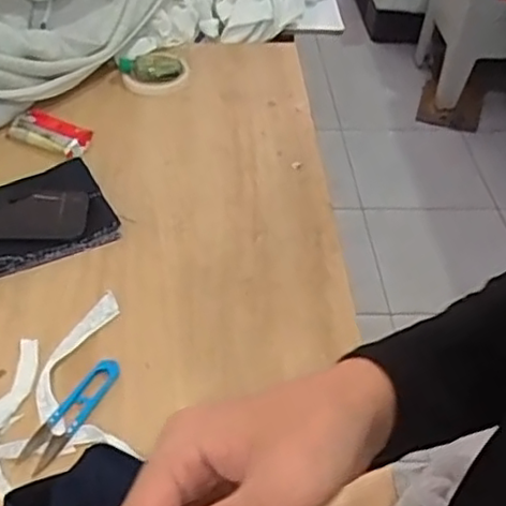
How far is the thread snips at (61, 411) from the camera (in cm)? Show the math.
Endpoints: (120, 368), (33, 471)
True size ≈ 11.6 cm
Size in pixels = √((120 - 33)² + (471 - 368)²) = 135 px
Focal length ≈ 700 px
Depth = focal length · true size / size in pixels = 700 · 11.6 / 135 = 60.1 cm
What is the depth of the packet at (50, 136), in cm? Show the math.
Endpoints: (13, 120), (89, 145)
True size ≈ 9.9 cm
Size in pixels = √((89 - 13)² + (145 - 120)²) = 80 px
Depth = focal length · true size / size in pixels = 700 · 9.9 / 80 = 86.6 cm
